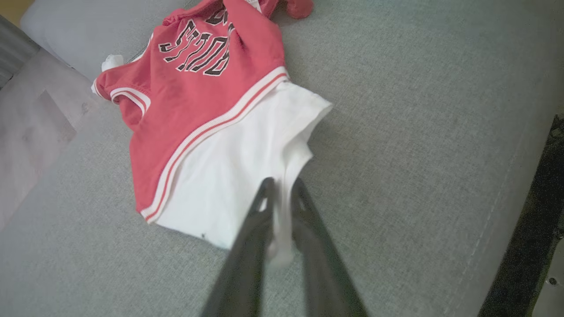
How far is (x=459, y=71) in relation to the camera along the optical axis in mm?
157

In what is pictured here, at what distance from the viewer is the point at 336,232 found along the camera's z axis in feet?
0.463

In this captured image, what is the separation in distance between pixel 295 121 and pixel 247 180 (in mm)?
49

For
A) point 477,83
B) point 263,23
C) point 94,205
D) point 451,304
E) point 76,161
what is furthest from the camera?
point 76,161

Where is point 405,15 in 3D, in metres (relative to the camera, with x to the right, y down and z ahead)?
(0.108, -0.134, 0.182)

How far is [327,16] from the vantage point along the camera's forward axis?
0.675 feet

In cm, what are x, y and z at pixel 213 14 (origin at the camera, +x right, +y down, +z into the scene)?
(-9.3, -20.8, 28.3)

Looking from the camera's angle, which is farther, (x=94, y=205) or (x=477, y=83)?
(x=94, y=205)

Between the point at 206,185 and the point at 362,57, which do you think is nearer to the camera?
the point at 206,185

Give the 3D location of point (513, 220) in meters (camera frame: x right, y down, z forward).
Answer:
(0.138, 0.031, 0.122)

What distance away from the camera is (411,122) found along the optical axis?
15.3cm

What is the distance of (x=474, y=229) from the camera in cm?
12.6

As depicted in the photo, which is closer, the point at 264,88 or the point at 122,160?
the point at 264,88

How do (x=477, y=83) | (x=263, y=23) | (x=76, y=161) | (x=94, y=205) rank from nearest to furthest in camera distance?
(x=477, y=83) < (x=263, y=23) < (x=94, y=205) < (x=76, y=161)

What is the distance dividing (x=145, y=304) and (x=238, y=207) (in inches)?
4.48

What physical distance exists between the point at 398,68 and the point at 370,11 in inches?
2.79

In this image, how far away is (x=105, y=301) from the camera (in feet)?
0.572

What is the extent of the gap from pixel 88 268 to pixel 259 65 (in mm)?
249

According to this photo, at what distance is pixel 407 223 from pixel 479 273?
0.151ft

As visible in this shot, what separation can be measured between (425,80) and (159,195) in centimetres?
22.2

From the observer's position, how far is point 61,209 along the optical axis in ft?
0.820

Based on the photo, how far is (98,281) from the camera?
0.608 ft

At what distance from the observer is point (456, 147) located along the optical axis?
0.142 meters
